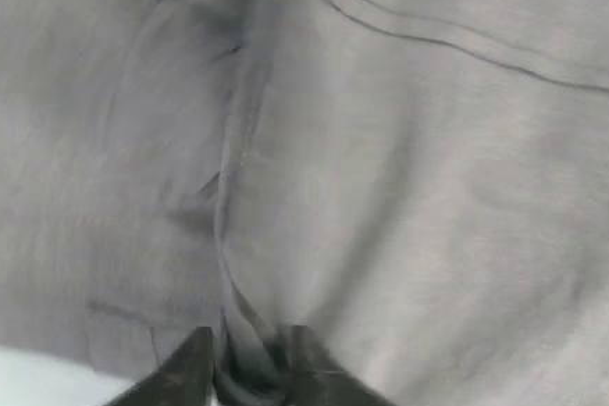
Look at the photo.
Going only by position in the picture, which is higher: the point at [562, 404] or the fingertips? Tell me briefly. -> In the picture, the fingertips appear higher than the point at [562, 404].
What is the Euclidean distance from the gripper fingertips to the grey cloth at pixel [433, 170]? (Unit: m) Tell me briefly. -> 0.075 metres.
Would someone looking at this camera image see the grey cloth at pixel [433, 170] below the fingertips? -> No.
